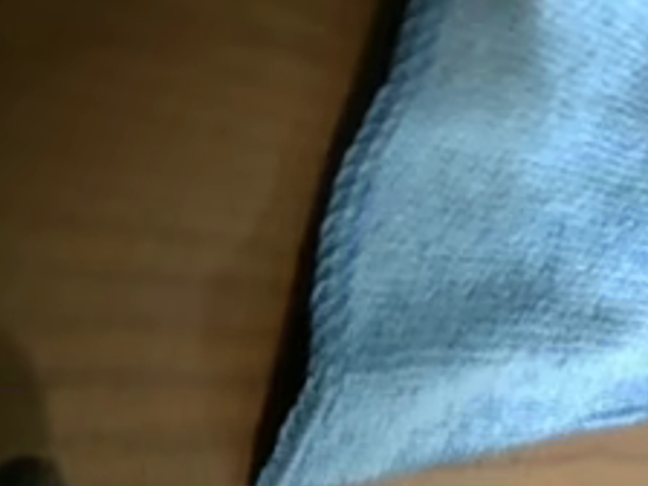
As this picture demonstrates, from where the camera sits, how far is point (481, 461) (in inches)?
7.22

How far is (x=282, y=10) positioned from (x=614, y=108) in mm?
73

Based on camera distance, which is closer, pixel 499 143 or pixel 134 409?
pixel 134 409

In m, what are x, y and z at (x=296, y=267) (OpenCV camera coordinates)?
(-0.003, 0.003, 0.126)

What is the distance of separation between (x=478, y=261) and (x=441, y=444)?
0.112 feet

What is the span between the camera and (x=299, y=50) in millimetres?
111

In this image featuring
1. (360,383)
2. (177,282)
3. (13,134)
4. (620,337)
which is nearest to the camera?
(13,134)

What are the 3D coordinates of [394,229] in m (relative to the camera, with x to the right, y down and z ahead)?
(0.010, -0.002, 0.130)

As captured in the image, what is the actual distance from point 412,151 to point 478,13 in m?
0.02

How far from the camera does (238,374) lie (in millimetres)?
127

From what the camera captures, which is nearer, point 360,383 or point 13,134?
point 13,134

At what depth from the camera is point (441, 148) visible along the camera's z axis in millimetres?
130

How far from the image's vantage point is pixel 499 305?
0.15m

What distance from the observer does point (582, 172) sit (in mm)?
156

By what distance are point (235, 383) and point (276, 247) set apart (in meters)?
0.02

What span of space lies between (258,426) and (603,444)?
121 mm

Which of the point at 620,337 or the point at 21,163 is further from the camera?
the point at 620,337

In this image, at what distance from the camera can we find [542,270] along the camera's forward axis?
0.511ft

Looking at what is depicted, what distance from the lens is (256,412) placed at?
132 mm

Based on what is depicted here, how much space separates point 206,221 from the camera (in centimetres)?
11.2

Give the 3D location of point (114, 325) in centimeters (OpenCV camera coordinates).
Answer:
(-2.3, 0.9, 10.9)

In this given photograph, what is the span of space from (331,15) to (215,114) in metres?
0.02

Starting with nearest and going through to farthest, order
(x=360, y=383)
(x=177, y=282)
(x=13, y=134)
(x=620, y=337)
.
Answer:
1. (x=13, y=134)
2. (x=177, y=282)
3. (x=360, y=383)
4. (x=620, y=337)
